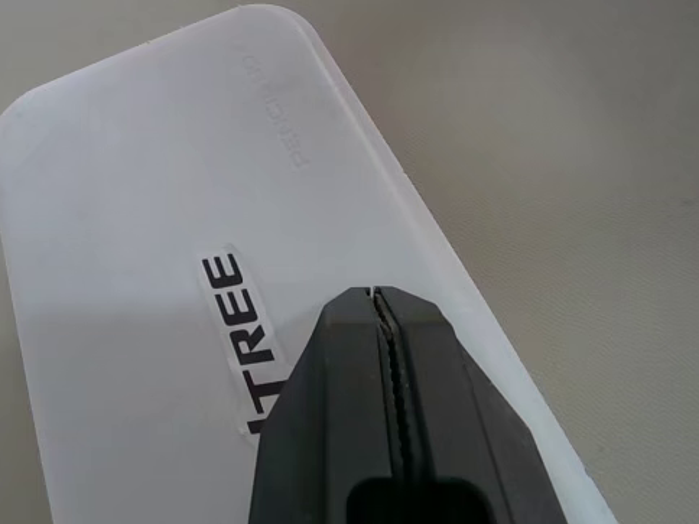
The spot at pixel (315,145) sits 118 millimetres from the camera.
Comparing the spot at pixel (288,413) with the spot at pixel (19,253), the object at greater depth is the spot at pixel (19,253).
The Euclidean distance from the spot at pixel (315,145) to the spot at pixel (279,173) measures 10 millimetres.
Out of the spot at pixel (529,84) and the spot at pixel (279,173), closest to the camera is the spot at pixel (279,173).
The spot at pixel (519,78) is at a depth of 139 millimetres.
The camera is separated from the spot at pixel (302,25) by 132 millimetres.
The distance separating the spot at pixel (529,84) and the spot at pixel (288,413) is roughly 105 millimetres.
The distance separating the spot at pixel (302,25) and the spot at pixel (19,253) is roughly 81 millimetres.
